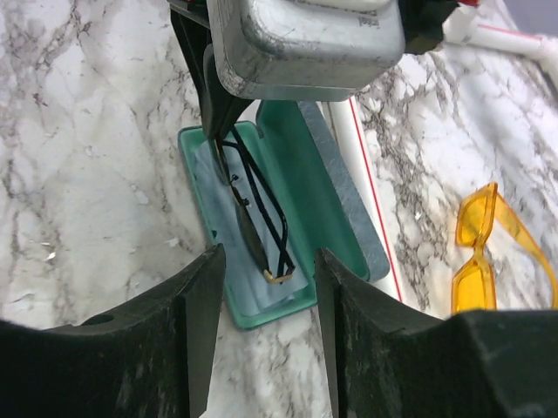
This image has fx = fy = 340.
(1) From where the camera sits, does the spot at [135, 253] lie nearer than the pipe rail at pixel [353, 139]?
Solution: Yes
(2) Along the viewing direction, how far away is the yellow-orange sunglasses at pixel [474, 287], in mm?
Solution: Roughly 278 millimeters from the viewpoint.
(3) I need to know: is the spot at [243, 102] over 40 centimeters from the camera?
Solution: No
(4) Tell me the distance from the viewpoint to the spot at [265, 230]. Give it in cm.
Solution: About 23.6 centimeters from the camera.
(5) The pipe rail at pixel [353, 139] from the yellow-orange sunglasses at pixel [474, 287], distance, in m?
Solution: Approximately 0.159 meters.
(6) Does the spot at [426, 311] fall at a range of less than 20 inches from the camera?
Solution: Yes
